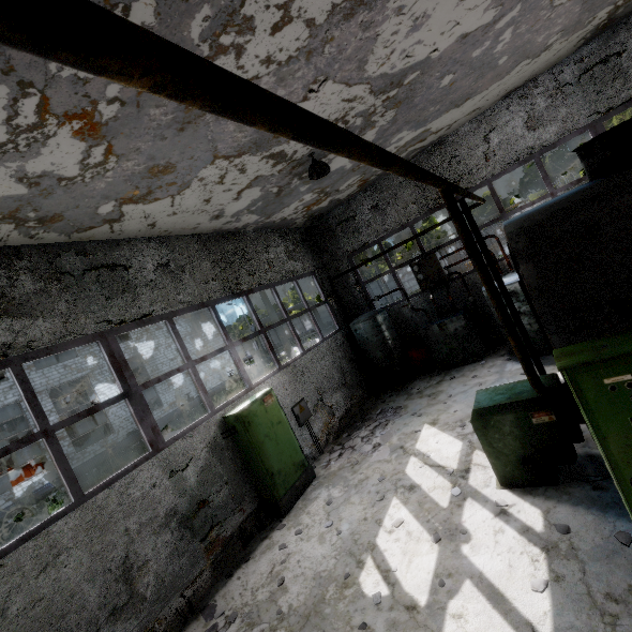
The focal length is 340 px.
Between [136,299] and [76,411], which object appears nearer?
[136,299]

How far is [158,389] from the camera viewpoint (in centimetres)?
3107

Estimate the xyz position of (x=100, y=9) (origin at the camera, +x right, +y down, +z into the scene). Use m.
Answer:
(-0.43, -0.62, 0.68)

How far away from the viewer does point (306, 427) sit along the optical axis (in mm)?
9656

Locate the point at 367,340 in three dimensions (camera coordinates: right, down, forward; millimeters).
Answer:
(1841, 854, 12204)

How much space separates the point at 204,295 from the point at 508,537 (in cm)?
743

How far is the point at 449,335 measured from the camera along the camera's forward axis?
11218mm

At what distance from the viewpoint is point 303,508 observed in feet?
24.4

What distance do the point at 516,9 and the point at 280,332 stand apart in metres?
15.4

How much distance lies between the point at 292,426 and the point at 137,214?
6.29 meters

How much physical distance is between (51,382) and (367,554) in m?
28.3

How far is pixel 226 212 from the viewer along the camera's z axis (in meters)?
8.55

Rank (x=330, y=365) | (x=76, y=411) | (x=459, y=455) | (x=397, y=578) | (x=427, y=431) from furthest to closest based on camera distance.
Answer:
(x=76, y=411) → (x=330, y=365) → (x=427, y=431) → (x=459, y=455) → (x=397, y=578)

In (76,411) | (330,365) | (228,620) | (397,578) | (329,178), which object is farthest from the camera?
(76,411)

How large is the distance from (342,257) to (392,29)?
8798 millimetres

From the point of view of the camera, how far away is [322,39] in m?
4.42

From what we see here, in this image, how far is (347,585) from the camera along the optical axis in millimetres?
4967

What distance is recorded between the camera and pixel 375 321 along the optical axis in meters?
12.1

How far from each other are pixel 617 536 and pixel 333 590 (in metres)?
3.63

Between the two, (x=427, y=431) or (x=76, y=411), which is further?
(x=76, y=411)

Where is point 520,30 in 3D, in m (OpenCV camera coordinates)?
(3.91, -5.47, 6.52)

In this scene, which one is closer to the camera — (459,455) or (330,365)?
(459,455)

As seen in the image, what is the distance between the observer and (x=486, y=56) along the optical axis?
22.7ft
